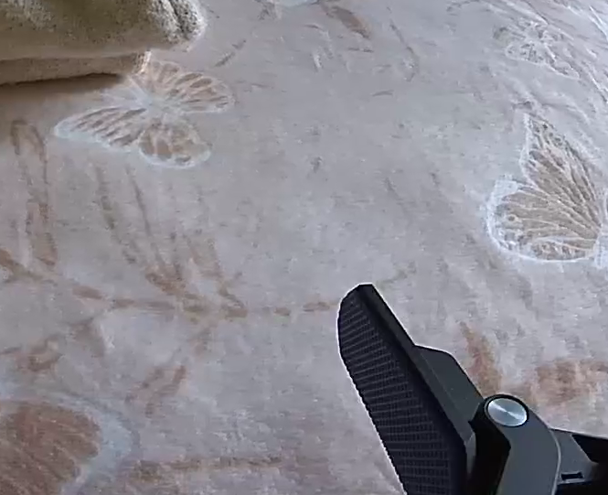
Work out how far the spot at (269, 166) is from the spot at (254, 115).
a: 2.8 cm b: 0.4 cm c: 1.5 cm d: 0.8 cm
a
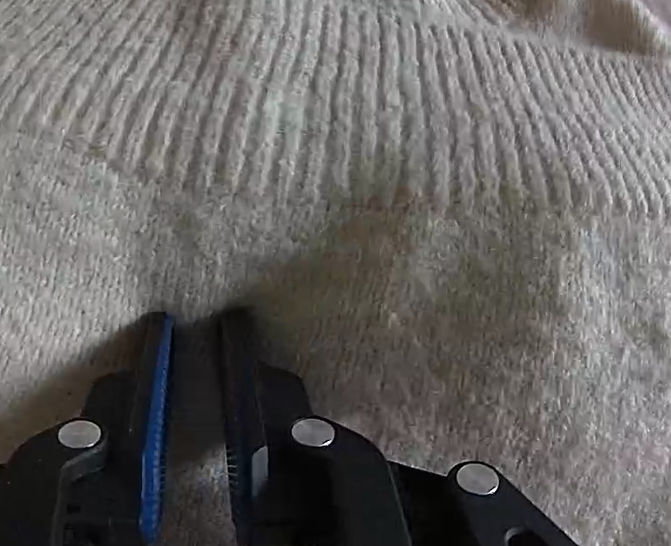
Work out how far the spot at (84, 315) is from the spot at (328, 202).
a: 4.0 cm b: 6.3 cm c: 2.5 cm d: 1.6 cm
b
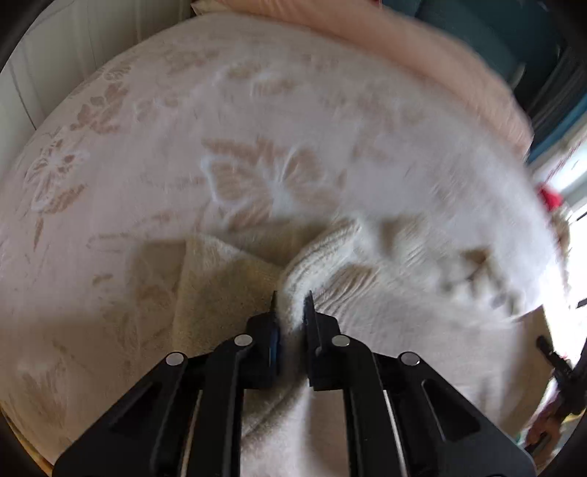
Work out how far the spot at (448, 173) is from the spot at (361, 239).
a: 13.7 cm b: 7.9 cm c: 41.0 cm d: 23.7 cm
d
